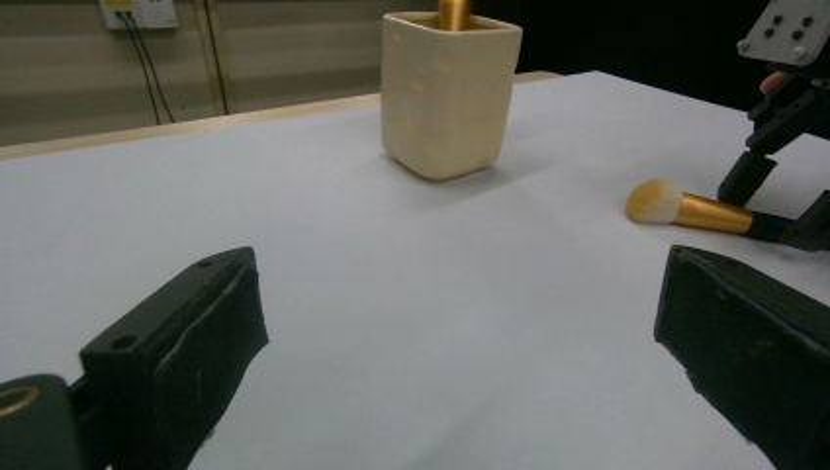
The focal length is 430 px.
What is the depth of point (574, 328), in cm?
21.0
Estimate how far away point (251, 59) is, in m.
1.392
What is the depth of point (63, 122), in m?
1.148
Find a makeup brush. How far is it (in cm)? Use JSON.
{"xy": [658, 204], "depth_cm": 28.6}
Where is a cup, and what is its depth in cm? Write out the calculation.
Pixel: (447, 69)
Endpoints: (452, 32), (452, 177)
Apparent size = 177 - 32 = 145 px
Real size ≈ 10.1 cm
Depth = focal length · real size / apparent size = 430 · 10.1 / 145 = 30.0 cm
